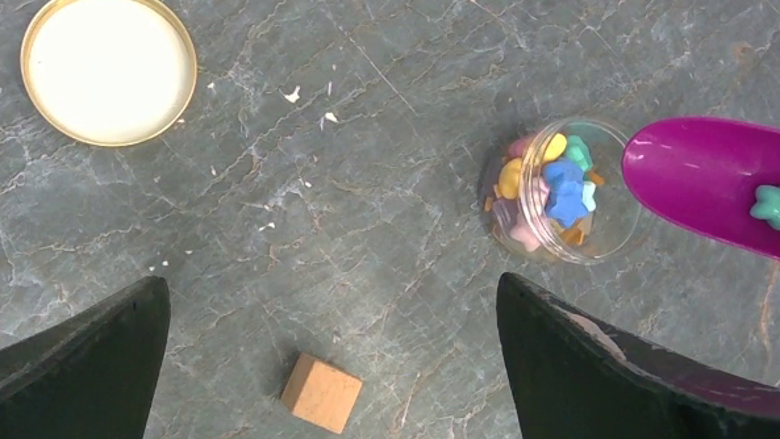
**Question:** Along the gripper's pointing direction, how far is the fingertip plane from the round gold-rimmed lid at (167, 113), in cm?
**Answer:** 15.8 cm

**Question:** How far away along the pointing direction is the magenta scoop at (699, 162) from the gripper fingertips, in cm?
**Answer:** 12.4 cm

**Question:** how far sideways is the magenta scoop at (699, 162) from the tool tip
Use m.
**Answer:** Right: 0.188 m

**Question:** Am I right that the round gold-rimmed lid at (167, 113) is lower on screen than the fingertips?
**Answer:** No

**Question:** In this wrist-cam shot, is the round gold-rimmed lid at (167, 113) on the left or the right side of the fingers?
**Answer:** Left

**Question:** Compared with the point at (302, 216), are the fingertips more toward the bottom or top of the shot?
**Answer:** Bottom

